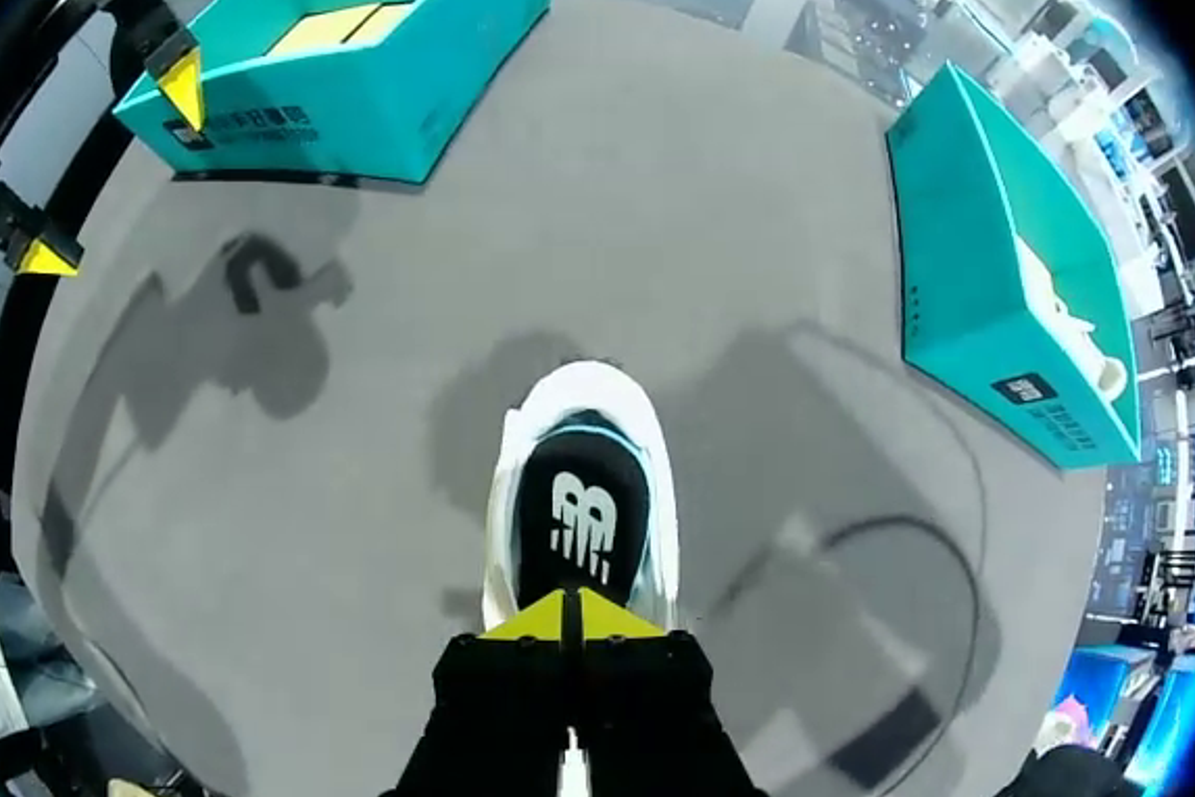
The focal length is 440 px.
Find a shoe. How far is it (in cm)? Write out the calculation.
Pixel: (584, 516)
Edge pixels: (491, 495), (672, 495)
Apparent size = 672 − 491 = 181 px
True size ≈ 7.6 cm
Depth = focal length × true size ÷ apparent size = 440 × 7.6 ÷ 181 = 18.5 cm
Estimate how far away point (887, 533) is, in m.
0.275
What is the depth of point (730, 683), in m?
0.259
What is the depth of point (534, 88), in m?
0.305
